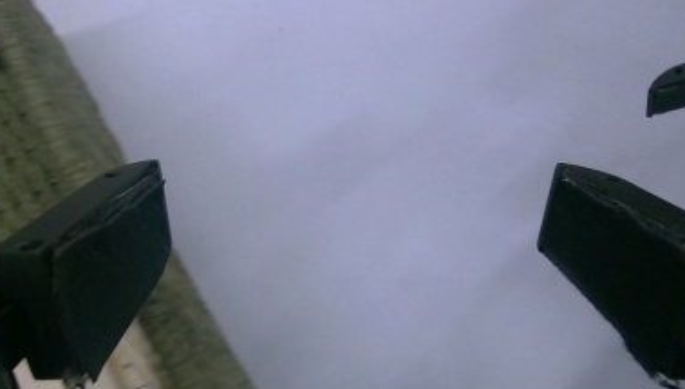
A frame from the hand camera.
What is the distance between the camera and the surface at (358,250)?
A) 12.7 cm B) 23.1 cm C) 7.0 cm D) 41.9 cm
B
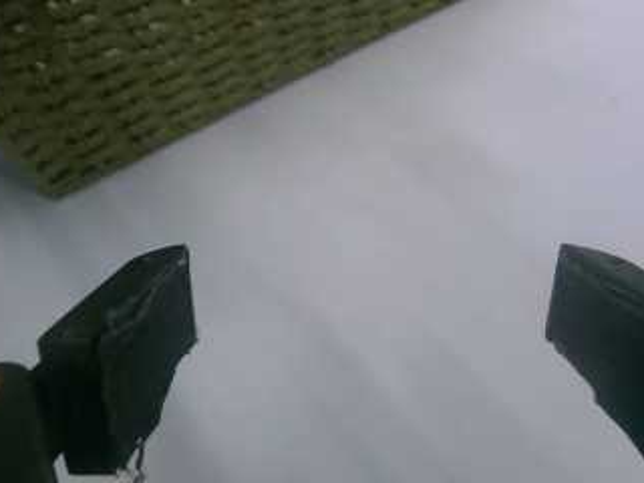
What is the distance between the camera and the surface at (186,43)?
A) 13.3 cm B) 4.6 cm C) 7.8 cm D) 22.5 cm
D
